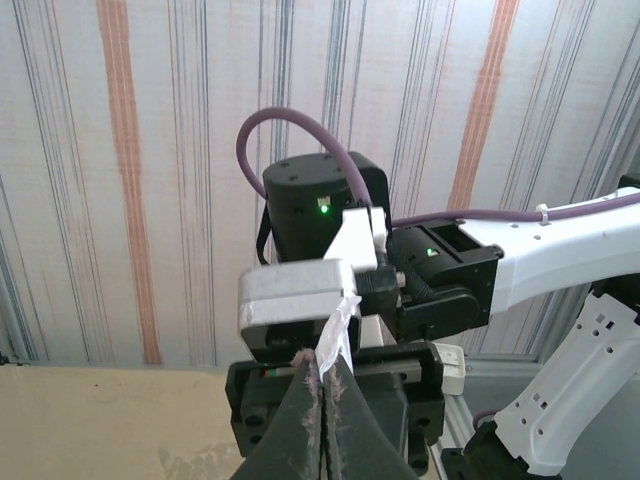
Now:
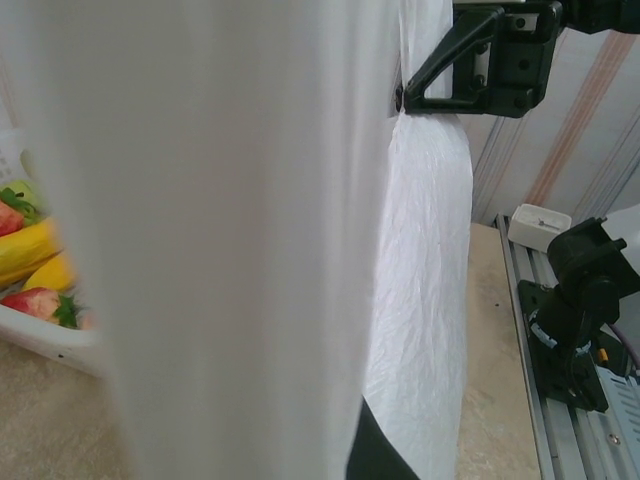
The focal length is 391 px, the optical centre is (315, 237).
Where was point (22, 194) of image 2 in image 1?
out of view
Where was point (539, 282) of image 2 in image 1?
[459, 441]
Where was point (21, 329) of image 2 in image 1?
out of view
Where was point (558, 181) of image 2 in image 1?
hidden
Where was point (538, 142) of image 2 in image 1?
hidden
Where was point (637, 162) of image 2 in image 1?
hidden
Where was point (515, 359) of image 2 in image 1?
out of view
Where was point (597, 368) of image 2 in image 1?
out of view
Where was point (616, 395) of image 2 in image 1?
out of view
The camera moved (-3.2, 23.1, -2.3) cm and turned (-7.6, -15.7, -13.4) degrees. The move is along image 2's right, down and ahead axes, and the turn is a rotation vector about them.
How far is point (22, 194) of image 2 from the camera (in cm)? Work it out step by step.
In image 1: out of view, so can't triangulate
Estimated depth ≈ 41.3 cm
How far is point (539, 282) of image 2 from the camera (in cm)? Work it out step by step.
In image 1: (459, 441)
Lens distortion: small
Without the rotation = (459, 441) rotated by (7.6, 15.7, 13.4) degrees = (529, 442)
Disparity in y = 442 - 282 = 160 px
Pixels from centre = 442 - 237 = 205 px
Depth = (focal length × move down - pixels from centre × move ahead) / disparity = (391 × 23.1 - 205 × (-2.3)) / 160 = (9032.1 - (-471.5)) / 160 = 9503.6 / 160 = 59.4 cm
